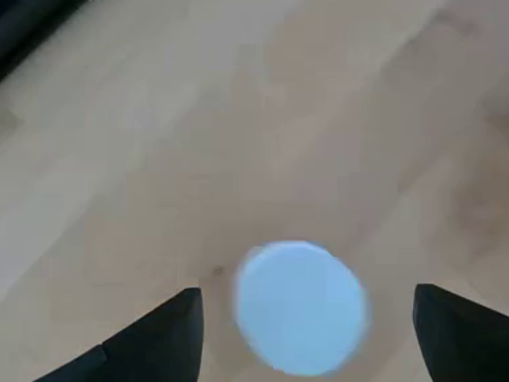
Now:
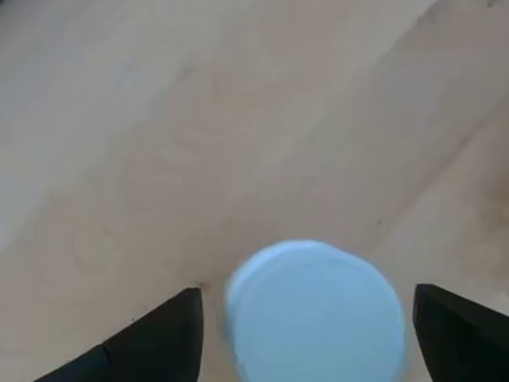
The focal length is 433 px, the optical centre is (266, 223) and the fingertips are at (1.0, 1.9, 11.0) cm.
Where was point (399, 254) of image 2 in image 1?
[380, 249]
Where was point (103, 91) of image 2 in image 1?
[138, 110]
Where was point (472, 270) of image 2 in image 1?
[442, 264]
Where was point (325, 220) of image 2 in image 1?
[319, 219]
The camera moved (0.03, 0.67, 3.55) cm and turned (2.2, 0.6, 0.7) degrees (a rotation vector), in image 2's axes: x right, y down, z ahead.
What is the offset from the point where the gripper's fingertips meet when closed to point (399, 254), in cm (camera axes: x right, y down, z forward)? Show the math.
Same point in image 1: (380, 249)
Lens distortion: small
Corrected for the turn = (380, 249) rotated by (-2.2, -0.6, -0.7) degrees = (376, 264)
Disparity in x = 376 - 399 = -23 px
Pixels from centre = 376 - 266 = 110 px
Depth = (focal length * move right - pixels from centre * move ahead) / disparity = (433 * 0.03 - 110 * 3.55) / (-23) = (12.99 - 390.5) / (-23) = -377.51 / (-23) = 16.4 cm
Right of the camera = (x - centre x) * depth / focal length = (399 - 266) * 16.4 / 433 = 5.0 cm
Down from the camera = (y - centre y) * depth / focal length = (254 - 223) * 16.4 / 433 = 1.2 cm
Offset = (right, down, depth) - fingertips = (5.0, 1.2, 16.4) - (1.0, 1.9, 11.0) = (4.0, -0.7, 5.4) cm
Would closing now pinch that exact spot? no
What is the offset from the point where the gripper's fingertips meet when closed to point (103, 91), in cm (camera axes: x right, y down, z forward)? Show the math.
Same point in image 1: (138, 110)
Lens distortion: small
Corrected for the turn = (138, 110) rotated by (-2.2, -0.6, -0.7) degrees = (133, 129)
Disparity in y = 129 - 91 = 38 px
Pixels from centre = 129 - 223 = -94 px
Depth = (focal length * move down - pixels from centre * move ahead) / disparity = (433 * 0.67 - (-94) * 3.55) / 38 = (290.11 - (-333.7)) / 38 = 623.81 / 38 = 16.4 cm
Right of the camera = (x - centre x) * depth / focal length = (103 - 266) * 16.4 / 433 = -6.2 cm
Down from the camera = (y - centre y) * depth / focal length = (91 - 223) * 16.4 / 433 = -5.0 cm
Offset = (right, down, depth) - fingertips = (-6.2, -5.0, 16.4) - (1.0, 1.9, 11.0) = (-7.2, -6.9, 5.4) cm
Would closing now pinch that exact spot? no
